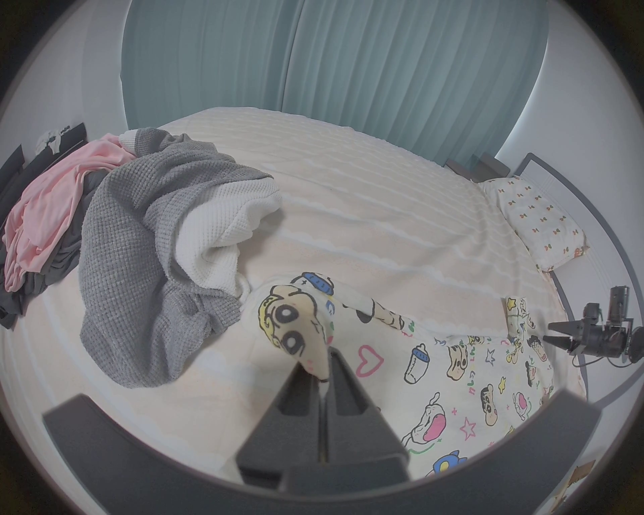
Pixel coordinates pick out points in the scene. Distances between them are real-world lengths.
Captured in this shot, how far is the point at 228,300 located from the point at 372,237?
19.5cm

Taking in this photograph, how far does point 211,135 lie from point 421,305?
2.090 feet

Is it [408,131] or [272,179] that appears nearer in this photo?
[272,179]

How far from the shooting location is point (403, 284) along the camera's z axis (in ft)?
0.639

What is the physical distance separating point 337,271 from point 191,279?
0.454ft

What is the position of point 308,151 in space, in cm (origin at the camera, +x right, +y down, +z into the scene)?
(-3.3, -27.0, 40.3)

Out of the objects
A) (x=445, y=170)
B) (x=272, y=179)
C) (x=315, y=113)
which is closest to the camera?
(x=272, y=179)

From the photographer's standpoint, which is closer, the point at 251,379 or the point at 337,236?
the point at 251,379

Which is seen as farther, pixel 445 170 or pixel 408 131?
pixel 408 131

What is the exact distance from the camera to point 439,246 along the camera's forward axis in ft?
0.868

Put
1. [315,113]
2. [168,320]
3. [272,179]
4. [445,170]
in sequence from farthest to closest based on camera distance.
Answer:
[315,113] → [445,170] → [272,179] → [168,320]

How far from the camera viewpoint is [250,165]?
294mm

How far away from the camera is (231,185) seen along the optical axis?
5.12 inches

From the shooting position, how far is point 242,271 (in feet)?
0.536

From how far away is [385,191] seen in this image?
35.4 centimetres

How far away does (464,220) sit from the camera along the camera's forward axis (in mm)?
388

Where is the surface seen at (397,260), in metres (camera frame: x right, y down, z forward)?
(0.102, 0.003, 0.221)

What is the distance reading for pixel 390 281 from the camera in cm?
19.4

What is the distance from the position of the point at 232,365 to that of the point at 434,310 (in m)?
0.214

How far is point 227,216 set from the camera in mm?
118

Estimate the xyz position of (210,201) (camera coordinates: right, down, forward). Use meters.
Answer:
(-0.083, -0.042, 0.114)

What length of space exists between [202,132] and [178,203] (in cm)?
53.9

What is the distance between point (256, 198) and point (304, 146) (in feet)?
1.259
